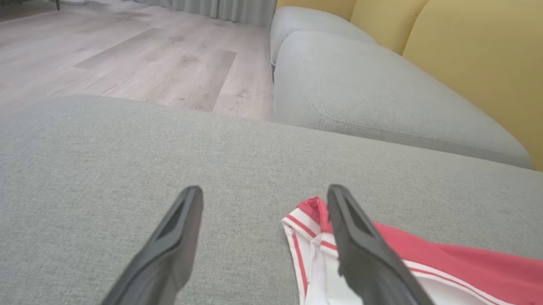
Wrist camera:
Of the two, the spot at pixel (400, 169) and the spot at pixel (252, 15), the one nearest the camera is the spot at pixel (400, 169).
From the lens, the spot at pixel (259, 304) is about 0.210 m away.
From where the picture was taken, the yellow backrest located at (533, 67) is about 0.826 m away.
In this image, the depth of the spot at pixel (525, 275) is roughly 0.267 m.
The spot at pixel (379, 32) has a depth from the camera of 1.933 m.
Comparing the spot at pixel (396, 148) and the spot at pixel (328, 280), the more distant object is the spot at pixel (396, 148).
